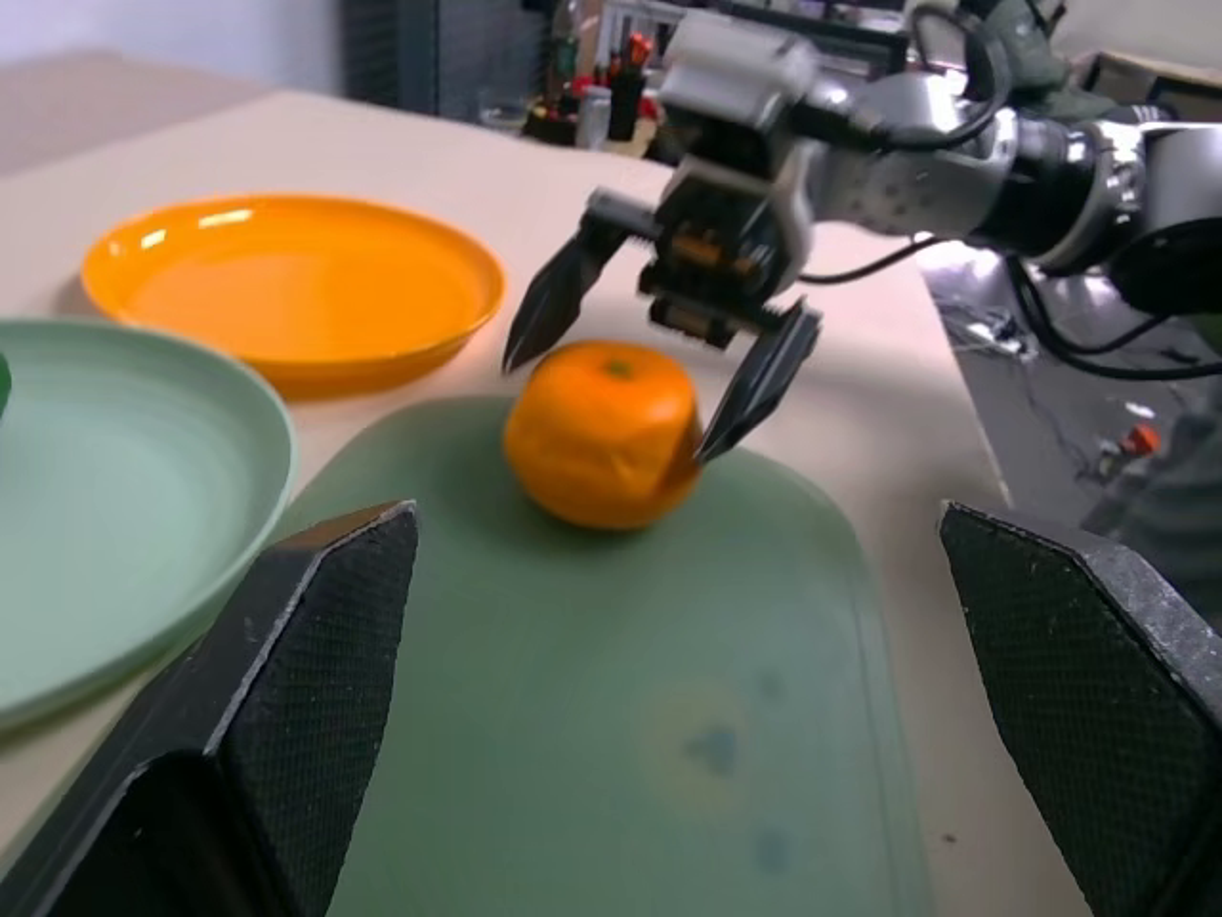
To grasp the round orange, the gripper must open about 7 centimeters.
Of the round orange and the yellow plate at (x=388, y=323), the one nearer the lens is the round orange.
The distance from the camera to the green plate at (x=146, y=449) is 27 centimeters.
